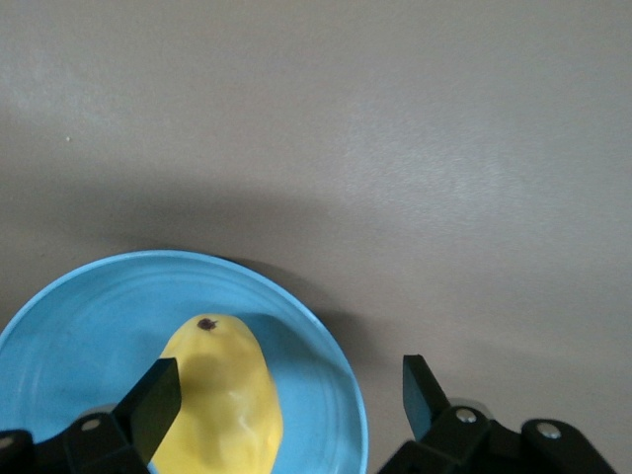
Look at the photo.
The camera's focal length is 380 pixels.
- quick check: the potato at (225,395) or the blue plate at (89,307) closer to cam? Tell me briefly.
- The closer one is the potato.
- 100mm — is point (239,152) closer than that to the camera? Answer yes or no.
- No.
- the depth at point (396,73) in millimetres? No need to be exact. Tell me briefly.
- Point (396,73) sits about 195mm away.
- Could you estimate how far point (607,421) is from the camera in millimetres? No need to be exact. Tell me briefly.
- 207mm from the camera.
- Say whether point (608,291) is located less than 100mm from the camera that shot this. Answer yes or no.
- No.
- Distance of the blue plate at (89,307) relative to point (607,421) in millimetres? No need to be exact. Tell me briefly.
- About 283mm apart.
